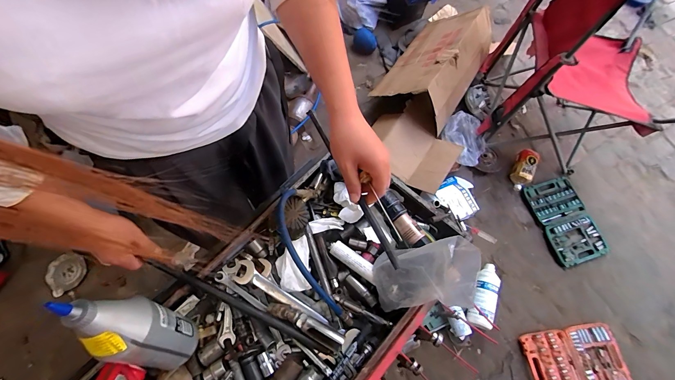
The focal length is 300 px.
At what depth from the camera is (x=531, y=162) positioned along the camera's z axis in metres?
1.424

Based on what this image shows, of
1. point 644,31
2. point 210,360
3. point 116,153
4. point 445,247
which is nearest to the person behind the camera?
point 116,153

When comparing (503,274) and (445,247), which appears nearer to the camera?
(445,247)

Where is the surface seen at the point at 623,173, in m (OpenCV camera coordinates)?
(1.481, -0.088, 1.553)

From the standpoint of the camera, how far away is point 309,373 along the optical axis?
52.2cm

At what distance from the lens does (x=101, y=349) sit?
1.243 feet

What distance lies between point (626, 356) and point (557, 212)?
0.601m

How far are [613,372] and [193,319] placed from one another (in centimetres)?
151.8

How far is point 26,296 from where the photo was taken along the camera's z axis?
1.162 meters

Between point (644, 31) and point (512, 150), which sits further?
point (644, 31)

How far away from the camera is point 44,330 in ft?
3.749

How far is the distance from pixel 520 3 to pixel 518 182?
1179mm

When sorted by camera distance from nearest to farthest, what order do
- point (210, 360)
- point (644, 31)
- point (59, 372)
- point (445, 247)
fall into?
1. point (445, 247)
2. point (210, 360)
3. point (59, 372)
4. point (644, 31)

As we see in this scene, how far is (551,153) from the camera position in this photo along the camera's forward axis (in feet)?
4.747

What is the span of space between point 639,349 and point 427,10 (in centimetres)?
199.0

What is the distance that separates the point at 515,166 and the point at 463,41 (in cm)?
63.8

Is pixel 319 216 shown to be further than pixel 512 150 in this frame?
No

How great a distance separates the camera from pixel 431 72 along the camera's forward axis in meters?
1.292

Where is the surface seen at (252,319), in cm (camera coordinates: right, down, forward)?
(-16.3, 24.9, 57.7)

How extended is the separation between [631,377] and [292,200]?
4.903 feet

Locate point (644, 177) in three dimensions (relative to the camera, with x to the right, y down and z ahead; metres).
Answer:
(1.600, -0.065, 1.563)

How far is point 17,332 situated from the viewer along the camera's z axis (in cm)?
112.7

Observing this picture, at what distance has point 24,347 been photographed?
3.642 feet
